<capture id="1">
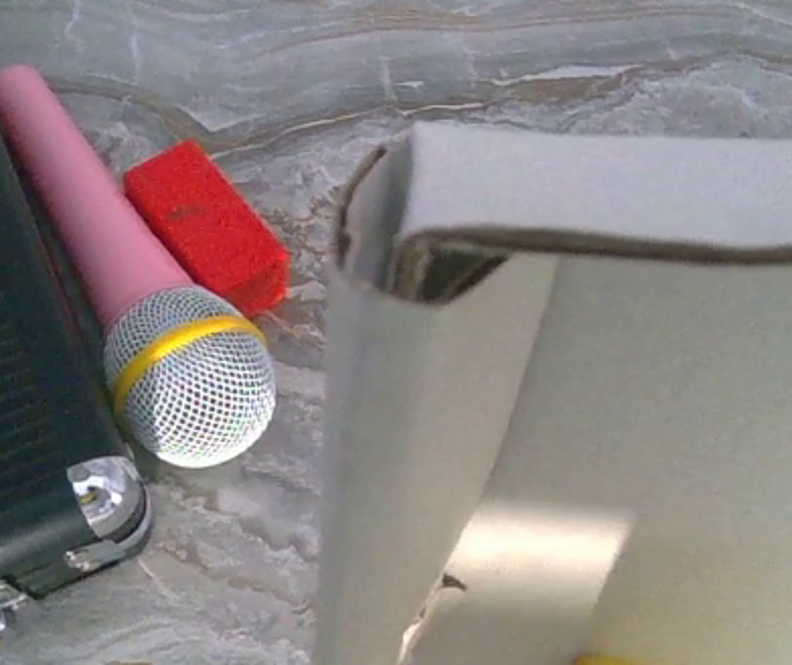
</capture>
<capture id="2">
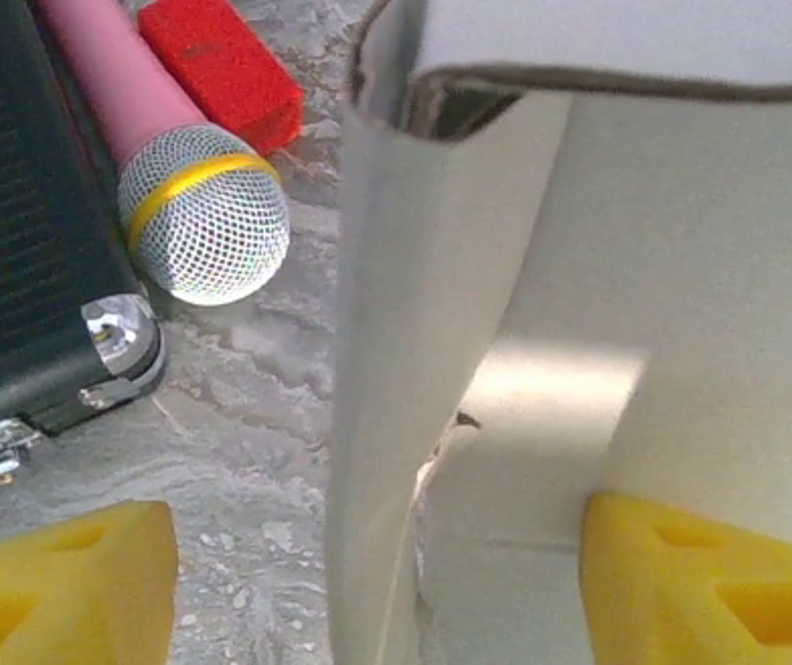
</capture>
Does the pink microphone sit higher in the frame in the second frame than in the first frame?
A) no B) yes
B
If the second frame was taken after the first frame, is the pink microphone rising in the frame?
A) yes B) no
A
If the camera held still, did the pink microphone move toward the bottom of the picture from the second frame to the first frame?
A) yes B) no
A
